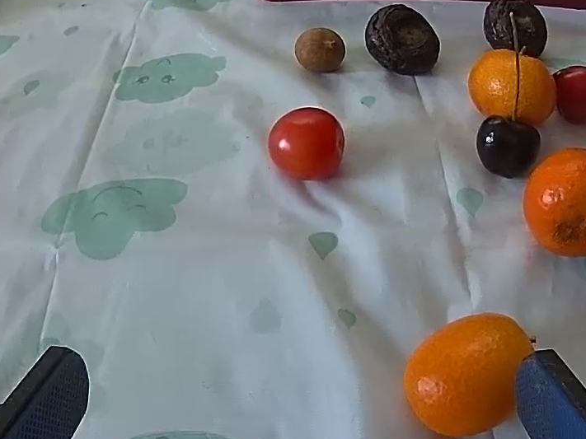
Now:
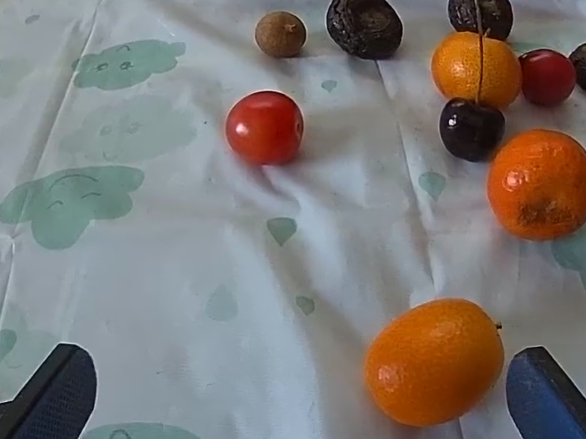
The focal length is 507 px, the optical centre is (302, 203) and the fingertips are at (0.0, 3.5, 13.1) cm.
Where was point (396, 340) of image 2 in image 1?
[434, 353]
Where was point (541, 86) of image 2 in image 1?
[574, 103]
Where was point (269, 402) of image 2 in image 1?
[310, 413]
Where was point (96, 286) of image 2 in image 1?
[141, 296]
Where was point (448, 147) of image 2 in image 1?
[485, 163]
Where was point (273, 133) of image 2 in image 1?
[315, 149]
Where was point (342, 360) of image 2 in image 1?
[383, 373]
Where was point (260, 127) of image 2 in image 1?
[302, 143]
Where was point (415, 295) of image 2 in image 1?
[453, 309]
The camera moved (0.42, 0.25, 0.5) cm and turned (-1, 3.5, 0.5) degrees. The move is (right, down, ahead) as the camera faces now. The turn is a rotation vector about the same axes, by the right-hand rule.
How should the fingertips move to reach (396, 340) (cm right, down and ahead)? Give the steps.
Same point in image 1: (434, 353)
Lens distortion: small
Without the rotation = (434, 353) rotated by (1, -3.5, -0.5) degrees = (402, 340)
Parallax in x = 402 - 396 = 6 px, too small to triangulate
Depth ~ 13.6 cm
Right of the camera = (x - centre x) * depth / focal length = (396 - 302) * 13.6 / 507 = 2.5 cm
Down from the camera = (y - centre y) * depth / focal length = (340 - 203) * 13.6 / 507 = 3.7 cm
Offset = (right, down, depth) - fingertips = (2.5, 3.7, 13.6) - (0.0, 3.5, 13.1) = (2.5, 0.2, 0.5) cm
Between the fingers? maybe
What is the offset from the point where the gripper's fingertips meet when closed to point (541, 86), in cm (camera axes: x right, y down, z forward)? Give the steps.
Same point in image 1: (574, 103)
Lens distortion: too large to triangulate
Depth ~ 21.6 cm
Right of the camera ~ 11.3 cm
Down from the camera ~ -5.5 cm
Offset = (right, down, depth) - fingertips = (11.3, -5.5, 21.6) - (0.0, 3.5, 13.1) = (11.3, -9.0, 8.5) cm
Between the fingers? no
